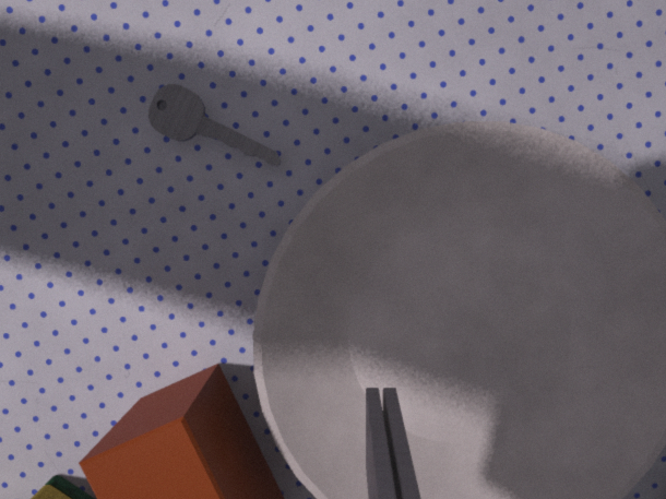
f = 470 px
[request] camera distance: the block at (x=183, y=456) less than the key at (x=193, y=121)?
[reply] yes
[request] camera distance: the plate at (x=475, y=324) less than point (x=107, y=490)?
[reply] no
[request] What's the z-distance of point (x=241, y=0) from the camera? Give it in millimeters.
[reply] It's about 181 millimeters away.
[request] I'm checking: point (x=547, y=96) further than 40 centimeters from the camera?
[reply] no
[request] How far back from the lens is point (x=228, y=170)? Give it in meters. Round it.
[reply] It's 0.19 meters away.
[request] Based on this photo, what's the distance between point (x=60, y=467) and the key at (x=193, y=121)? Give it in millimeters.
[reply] roughly 151 millimeters
